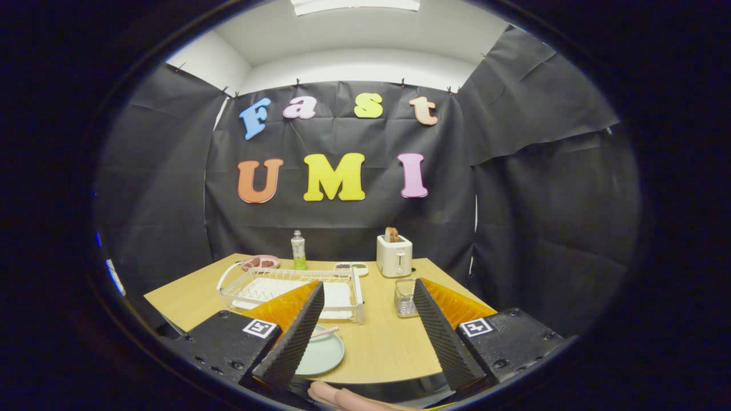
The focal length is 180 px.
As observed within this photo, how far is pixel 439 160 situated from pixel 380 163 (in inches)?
15.28

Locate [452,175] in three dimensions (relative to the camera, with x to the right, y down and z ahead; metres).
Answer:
(0.519, -0.252, 1.076)

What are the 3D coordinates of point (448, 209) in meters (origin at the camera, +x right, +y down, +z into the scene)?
(0.483, -0.005, 1.072)

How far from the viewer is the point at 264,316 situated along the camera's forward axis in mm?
76

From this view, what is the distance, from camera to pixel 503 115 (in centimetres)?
67.1

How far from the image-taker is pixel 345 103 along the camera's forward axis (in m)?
1.017

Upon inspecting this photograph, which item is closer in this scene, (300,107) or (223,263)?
(223,263)

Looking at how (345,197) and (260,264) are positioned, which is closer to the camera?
(260,264)

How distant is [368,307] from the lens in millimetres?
484

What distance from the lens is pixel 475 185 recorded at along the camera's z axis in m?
1.079

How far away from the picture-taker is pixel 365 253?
3.341 ft

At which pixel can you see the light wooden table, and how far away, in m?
(382, 342), 0.312 m

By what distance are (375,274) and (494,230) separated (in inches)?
29.25

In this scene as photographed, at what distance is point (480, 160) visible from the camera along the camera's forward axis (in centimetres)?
98.7

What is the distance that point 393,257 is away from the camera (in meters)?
0.704

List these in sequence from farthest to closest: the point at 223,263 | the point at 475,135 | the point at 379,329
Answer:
the point at 475,135
the point at 223,263
the point at 379,329

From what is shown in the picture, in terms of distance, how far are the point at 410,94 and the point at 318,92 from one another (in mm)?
669

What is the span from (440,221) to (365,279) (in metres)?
0.625
